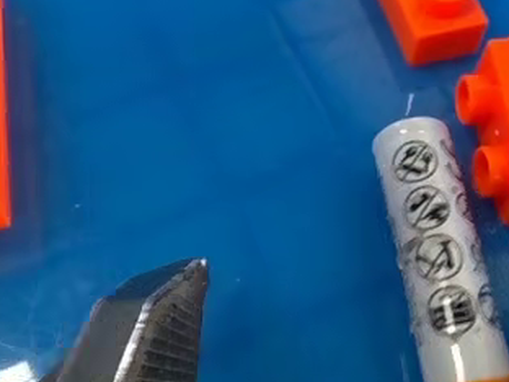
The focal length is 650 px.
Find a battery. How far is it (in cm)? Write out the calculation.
Position in the image: (455, 324)
Endpoints: (401, 273), (482, 251)
Size in the image = sqrt((482 - 401)^2 + (273 - 251)^2) = 84 px
True size ≈ 1.4 cm
Distance = focal length * true size / size in the image = 650 * 1.4 / 84 = 10.8 cm
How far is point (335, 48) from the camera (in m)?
0.14
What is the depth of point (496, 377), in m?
0.10
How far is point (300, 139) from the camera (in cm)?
12.6
